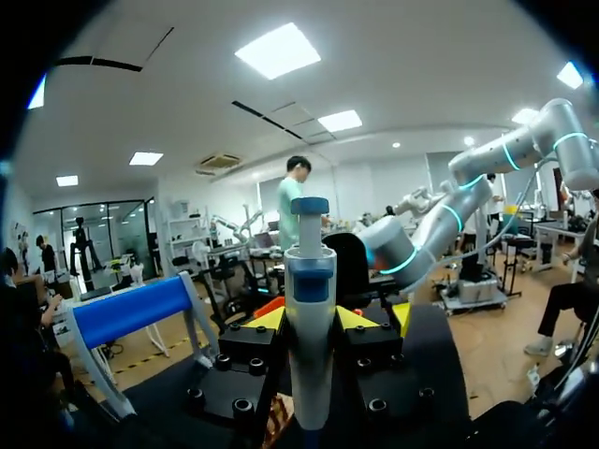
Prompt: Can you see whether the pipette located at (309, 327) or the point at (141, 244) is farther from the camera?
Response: The point at (141, 244).

